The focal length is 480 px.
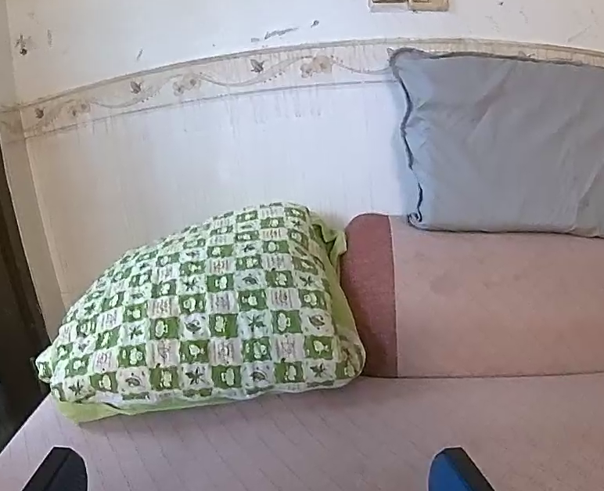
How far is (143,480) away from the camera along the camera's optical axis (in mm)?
581

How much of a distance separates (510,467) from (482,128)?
2.058 feet

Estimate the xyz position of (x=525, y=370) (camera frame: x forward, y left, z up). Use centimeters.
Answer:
(79.8, -41.7, -21.3)

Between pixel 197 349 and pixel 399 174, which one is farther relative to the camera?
pixel 399 174

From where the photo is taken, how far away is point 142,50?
1.058m

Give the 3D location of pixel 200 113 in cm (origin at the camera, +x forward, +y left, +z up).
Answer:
(108.9, 23.0, 31.6)

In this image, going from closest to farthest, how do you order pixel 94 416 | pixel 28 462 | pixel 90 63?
1. pixel 28 462
2. pixel 94 416
3. pixel 90 63

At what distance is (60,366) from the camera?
0.684 meters

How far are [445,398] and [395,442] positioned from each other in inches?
5.80

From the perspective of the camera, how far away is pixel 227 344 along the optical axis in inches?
28.06

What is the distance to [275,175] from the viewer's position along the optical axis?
1.107 meters

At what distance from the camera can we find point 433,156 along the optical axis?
92.7 centimetres

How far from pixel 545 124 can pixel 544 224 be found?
20.3cm

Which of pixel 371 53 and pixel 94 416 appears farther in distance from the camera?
pixel 371 53

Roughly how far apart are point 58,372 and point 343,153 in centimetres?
74.2

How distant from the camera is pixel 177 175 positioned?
3.737 feet

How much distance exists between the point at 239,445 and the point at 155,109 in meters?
0.810

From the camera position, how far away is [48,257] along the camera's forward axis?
1.249m

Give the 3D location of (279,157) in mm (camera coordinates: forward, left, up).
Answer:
(1095, 49, 202)

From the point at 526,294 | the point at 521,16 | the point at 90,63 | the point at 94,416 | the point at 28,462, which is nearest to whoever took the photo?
the point at 28,462

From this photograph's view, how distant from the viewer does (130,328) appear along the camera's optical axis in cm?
71.3

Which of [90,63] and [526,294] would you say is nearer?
[526,294]

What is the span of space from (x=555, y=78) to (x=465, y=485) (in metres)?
1.007
